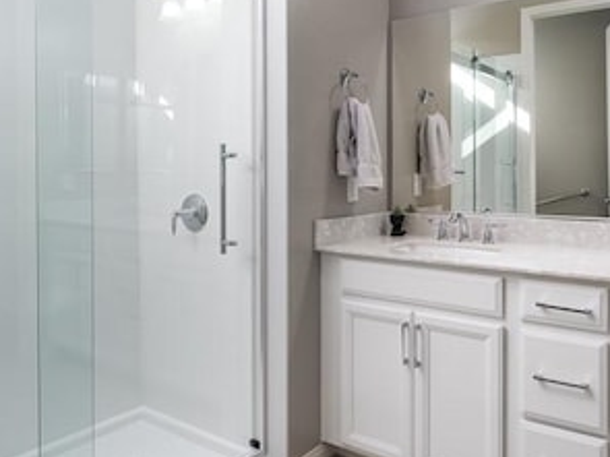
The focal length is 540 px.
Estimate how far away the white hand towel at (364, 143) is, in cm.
229.7
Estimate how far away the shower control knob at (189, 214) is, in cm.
221.9
